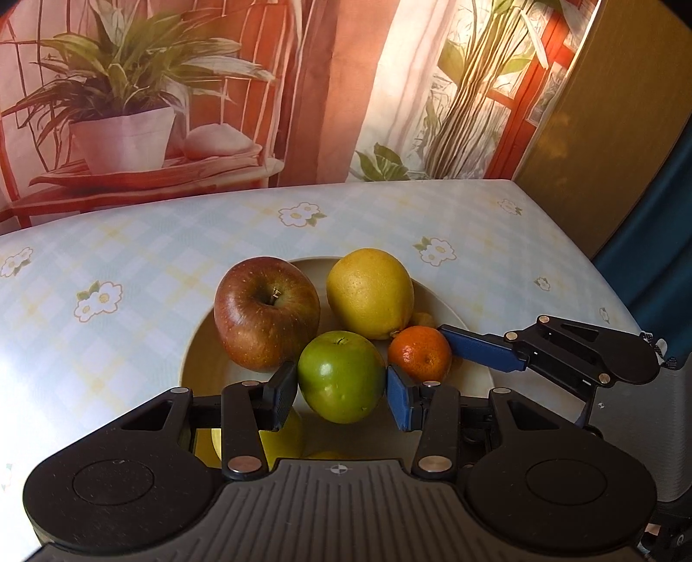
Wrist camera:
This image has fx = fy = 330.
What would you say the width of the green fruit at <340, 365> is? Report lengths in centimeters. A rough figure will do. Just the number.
4
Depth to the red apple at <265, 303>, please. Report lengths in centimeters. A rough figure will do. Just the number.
17
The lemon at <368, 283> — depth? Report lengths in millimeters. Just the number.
193
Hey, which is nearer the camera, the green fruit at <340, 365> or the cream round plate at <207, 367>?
green fruit
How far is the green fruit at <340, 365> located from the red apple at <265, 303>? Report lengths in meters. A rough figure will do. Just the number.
0.06
